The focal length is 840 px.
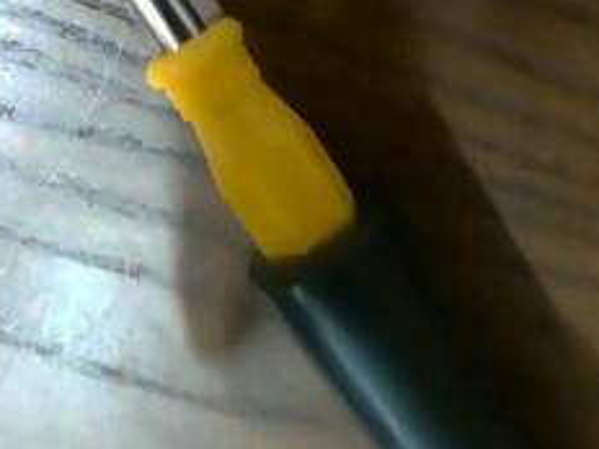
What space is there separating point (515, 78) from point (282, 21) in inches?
1.04

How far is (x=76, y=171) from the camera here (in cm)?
10.7

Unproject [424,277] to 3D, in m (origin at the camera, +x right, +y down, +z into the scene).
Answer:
(0.015, 0.006, 0.099)

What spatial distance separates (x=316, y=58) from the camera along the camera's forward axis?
0.097 metres

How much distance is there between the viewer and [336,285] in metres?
0.094

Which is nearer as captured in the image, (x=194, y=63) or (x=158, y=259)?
(x=194, y=63)

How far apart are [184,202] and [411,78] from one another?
0.032 meters

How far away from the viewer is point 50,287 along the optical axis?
116 mm

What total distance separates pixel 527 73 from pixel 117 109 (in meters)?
0.047

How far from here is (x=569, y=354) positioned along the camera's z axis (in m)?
0.111

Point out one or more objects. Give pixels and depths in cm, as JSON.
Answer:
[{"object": "screwdriver", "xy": [424, 439], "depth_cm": 10.1}]

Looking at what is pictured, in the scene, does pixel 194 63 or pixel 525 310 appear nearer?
pixel 194 63

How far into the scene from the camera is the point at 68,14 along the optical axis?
98mm

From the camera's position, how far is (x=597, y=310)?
10.7 cm

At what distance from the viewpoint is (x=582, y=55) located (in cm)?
9.2

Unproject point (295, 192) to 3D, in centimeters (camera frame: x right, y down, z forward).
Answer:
(0.0, -0.3, 9.3)

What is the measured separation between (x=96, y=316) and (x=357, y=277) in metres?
0.040
